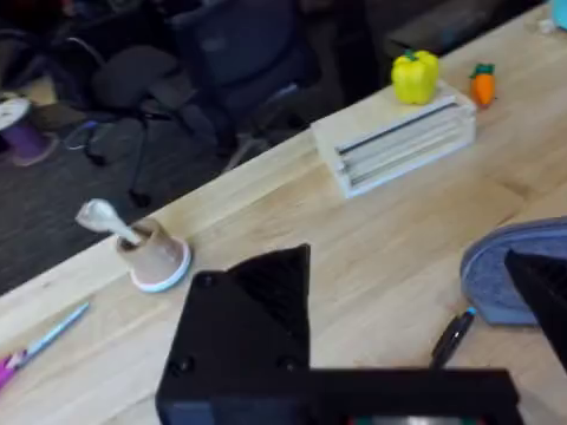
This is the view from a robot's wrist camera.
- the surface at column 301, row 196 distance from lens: 0.56 m
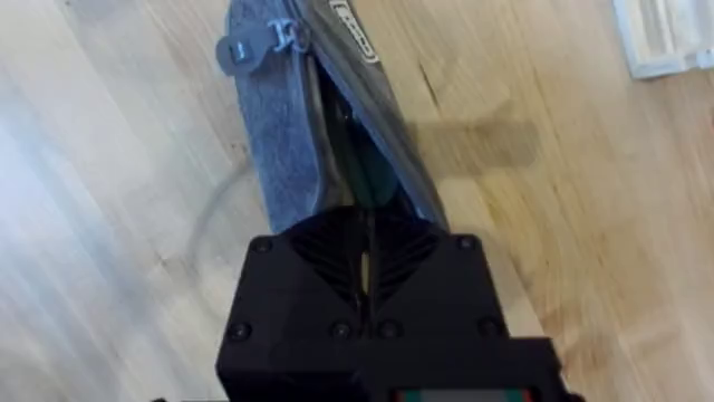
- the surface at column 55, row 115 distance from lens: 0.26 m
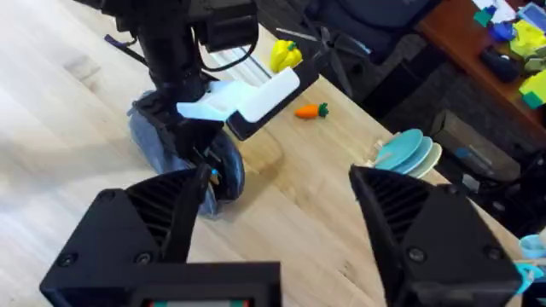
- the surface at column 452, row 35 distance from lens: 1.33 m
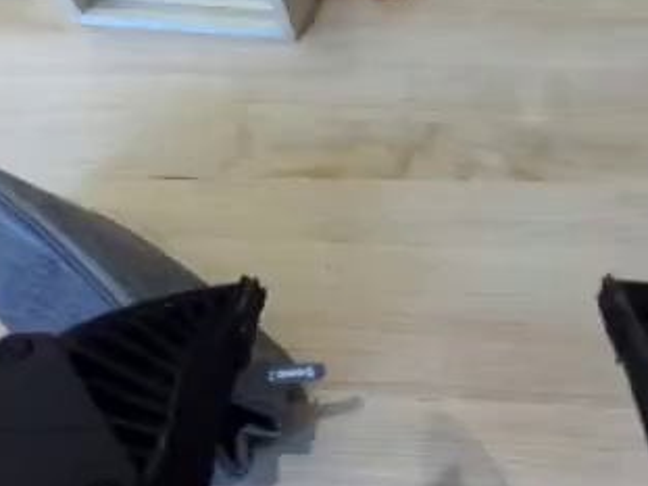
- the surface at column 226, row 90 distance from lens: 0.55 m
